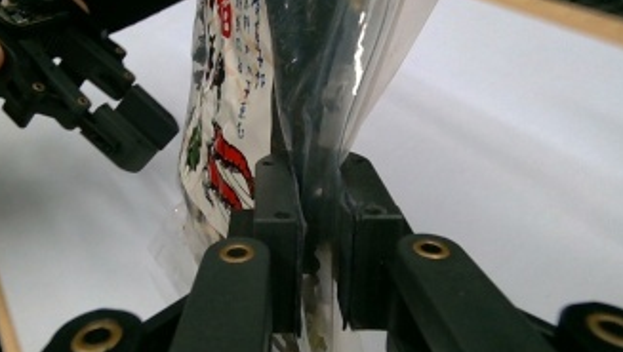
(1) What is the distance between the camera and the spot at (410,164) (millimeters)? No need to be exact. Leave out the unit.
Solution: 308
(2) Estimate the real-world distance between the spot at (620,97) and the spot at (410,164). (Unit: millimeters) No need to be exact. Leave out the unit.
Solution: 177
(3) How much further away from here is the spot at (555,193) than the spot at (134,149) (millimeters)? No need to be exact. Leave out the unit.
Solution: 60
(4) From the camera, how far is the spot at (107,206) (millimeters)? No need to be exact. Leave out the unit.
Solution: 304
